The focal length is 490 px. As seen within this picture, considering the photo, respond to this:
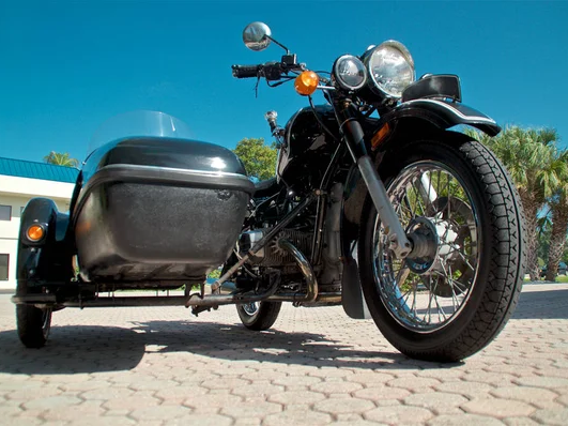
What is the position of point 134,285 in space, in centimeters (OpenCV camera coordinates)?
(-91, 44, 295)

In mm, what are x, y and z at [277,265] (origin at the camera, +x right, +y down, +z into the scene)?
(-48, 392, 3602)

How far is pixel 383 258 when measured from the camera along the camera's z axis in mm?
2817

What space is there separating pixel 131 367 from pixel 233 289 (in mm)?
1282

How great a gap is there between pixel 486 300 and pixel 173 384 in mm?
1408

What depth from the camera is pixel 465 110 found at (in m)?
2.36

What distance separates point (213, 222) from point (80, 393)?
100 cm

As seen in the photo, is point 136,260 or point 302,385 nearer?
point 302,385

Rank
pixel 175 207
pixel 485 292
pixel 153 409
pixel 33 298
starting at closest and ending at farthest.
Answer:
pixel 153 409, pixel 485 292, pixel 175 207, pixel 33 298

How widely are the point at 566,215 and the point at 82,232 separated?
77.0 feet

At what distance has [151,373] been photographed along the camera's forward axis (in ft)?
8.01

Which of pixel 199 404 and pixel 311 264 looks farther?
pixel 311 264

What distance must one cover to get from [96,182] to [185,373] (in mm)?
1045

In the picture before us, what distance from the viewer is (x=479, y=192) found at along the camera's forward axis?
219 cm

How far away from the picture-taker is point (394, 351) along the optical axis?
2802 mm

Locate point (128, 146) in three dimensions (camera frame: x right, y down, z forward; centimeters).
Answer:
(-79, -34, 247)

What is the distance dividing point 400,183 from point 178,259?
1.30m

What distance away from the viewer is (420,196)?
2.76m

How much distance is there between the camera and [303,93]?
297cm

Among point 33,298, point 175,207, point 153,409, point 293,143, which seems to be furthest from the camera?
point 293,143

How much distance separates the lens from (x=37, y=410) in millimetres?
1770

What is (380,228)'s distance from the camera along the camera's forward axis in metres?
2.82
